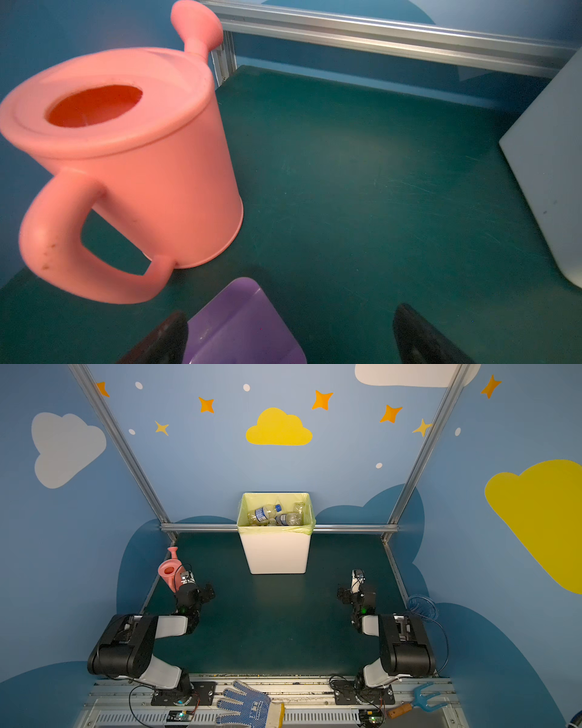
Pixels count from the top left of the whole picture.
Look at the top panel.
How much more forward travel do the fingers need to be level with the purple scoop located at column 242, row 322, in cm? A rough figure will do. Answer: Roughly 2 centimetres.
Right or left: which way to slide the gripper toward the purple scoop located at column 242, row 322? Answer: Left.
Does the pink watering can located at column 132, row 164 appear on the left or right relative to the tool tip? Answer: Left.
